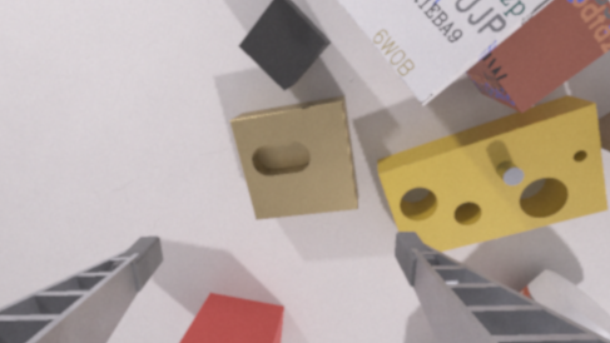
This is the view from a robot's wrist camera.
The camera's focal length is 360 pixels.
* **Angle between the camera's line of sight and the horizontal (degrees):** 69
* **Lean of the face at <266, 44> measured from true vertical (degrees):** 90
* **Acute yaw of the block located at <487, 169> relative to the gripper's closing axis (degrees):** 22
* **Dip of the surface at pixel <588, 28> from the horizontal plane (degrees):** 0
